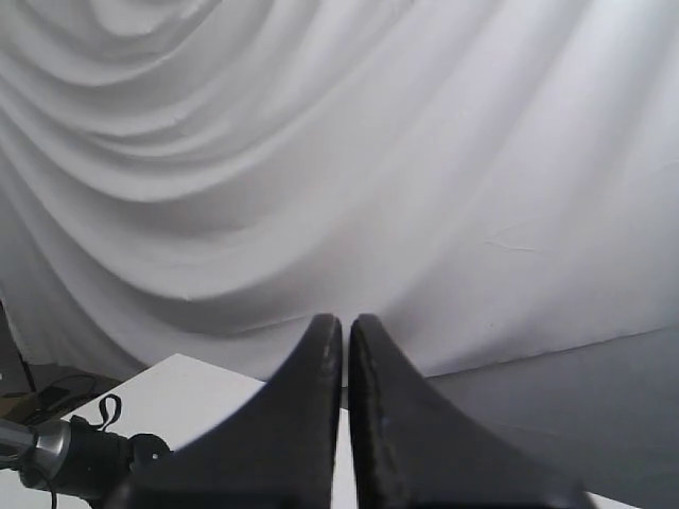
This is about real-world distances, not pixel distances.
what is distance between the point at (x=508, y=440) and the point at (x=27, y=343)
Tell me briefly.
Roughly 1.510 metres.
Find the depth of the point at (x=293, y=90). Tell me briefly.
About 0.899 metres from the camera.
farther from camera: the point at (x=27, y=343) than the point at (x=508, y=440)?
Yes.
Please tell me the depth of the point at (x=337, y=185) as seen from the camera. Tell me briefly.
Roughly 0.945 metres from the viewpoint.
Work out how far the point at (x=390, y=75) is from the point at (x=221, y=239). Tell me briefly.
Best guess: 0.519 metres.
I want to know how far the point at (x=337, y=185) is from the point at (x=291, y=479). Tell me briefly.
It comes to 0.898 metres.
